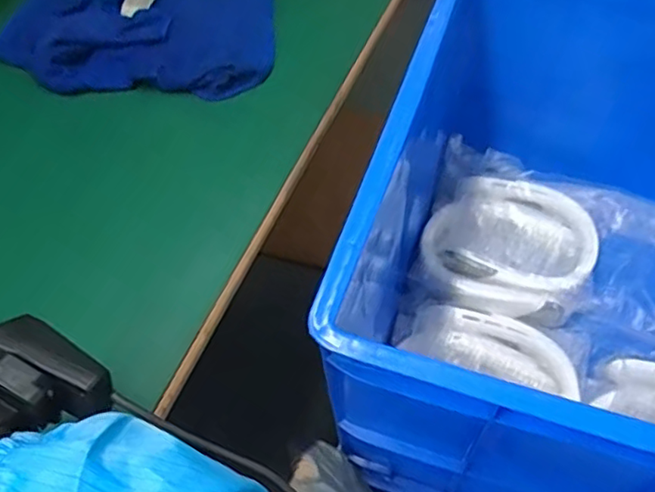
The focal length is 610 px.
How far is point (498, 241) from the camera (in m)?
0.891
